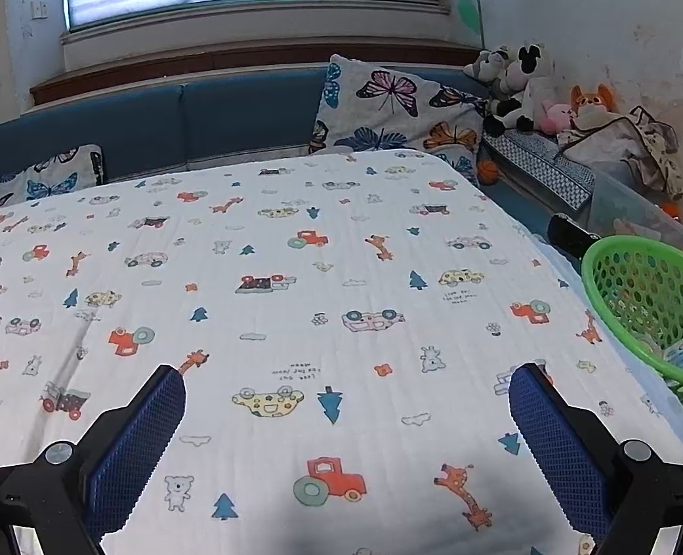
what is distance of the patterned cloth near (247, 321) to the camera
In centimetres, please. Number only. 34.9
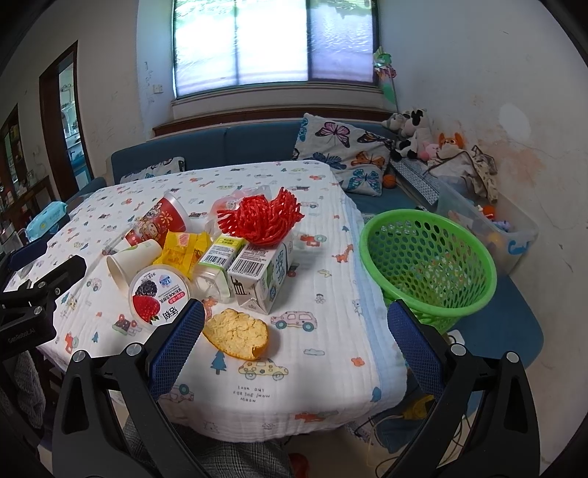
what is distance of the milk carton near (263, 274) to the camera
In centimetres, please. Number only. 23.2
